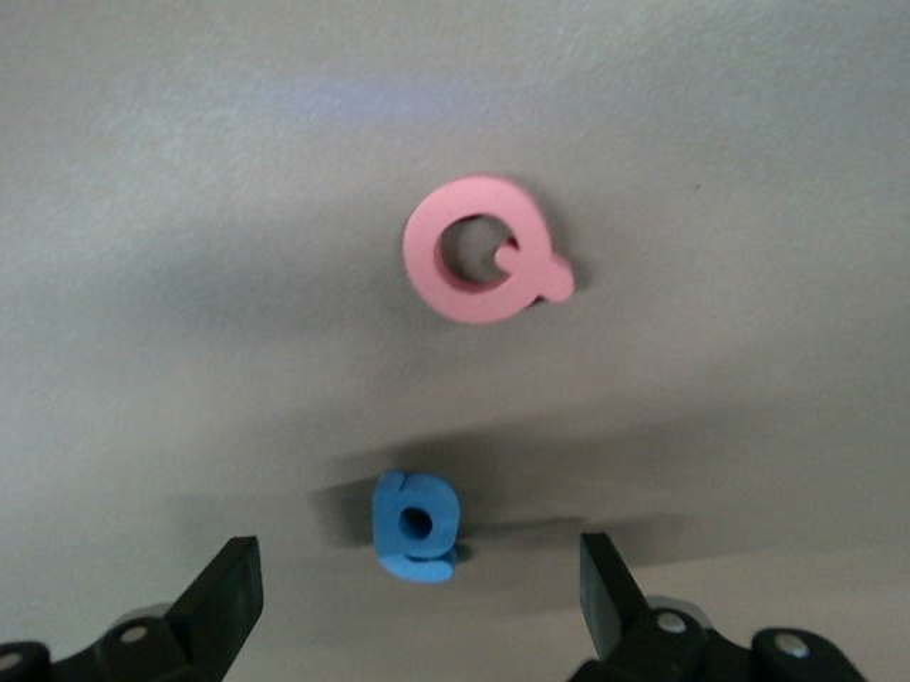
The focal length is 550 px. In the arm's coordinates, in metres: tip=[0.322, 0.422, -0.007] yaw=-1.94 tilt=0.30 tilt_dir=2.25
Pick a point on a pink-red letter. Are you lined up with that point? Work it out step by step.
Pink-red letter: at (485, 252)
Where the gripper would land: (421, 543)
Offset right in the picture ≈ 0.018 m
Offset up in the picture ≈ 0.089 m
Picture right, in the arm's axes = (cos(yaw), sin(yaw)) = (cos(-1.94), sin(-1.94)) = (-0.361, -0.933)
Picture up, in the arm's axes = (-sin(yaw), cos(yaw)) = (0.933, -0.361)
Move = offset right × picture right + offset up × picture up = 0.018 × (-0.361, -0.933) + 0.089 × (0.933, -0.361) = (0.077, -0.049) m
New position = tip + move = (0.322, 0.422) + (0.077, -0.049) = (0.399, 0.373) m
Distance to move = √(0.077² + (-0.049)²) = 0.091 m
Lined up (within 0.02 m)? 0.091 ≥ 0.02, so no
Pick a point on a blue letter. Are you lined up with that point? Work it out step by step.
Blue letter: at (415, 529)
Where the gripper would land: (421, 543)
Offset right in the picture ≈ -0.001 m
Offset up in the picture ≈ 0.010 m
Picture right, in the arm's axes = (cos(yaw), sin(yaw)) = (cos(-1.94), sin(-1.94)) = (-0.361, -0.933)
Picture up, in the arm's axes = (-sin(yaw), cos(yaw)) = (0.933, -0.361)
Move = offset right × picture right + offset up × picture up = -0.001 × (-0.361, -0.933) + 0.010 × (0.933, -0.361) = (0.010, -0.003) m
New position = tip + move = (0.322, 0.422) + (0.010, -0.003) = (0.332, 0.419) m
Distance to move = √(0.010² + (-0.003)²) = 0.010 m
Lined up (within 0.02 m)? 0.010 < 0.02, so yes
